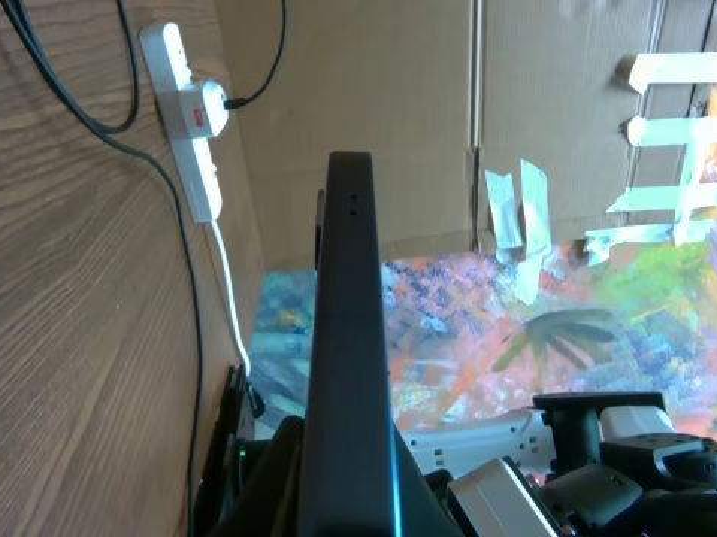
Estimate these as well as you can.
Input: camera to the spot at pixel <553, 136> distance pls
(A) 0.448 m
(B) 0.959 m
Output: B
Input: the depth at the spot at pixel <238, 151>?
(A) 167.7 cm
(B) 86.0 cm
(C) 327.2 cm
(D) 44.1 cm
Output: B
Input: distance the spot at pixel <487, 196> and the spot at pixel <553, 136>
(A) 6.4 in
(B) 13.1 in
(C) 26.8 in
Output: A
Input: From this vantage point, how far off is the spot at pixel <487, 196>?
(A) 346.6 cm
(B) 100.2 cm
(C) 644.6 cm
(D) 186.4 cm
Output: B
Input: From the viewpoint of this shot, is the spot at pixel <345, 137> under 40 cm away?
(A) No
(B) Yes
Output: A
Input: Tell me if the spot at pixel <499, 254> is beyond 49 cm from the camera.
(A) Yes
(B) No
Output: A
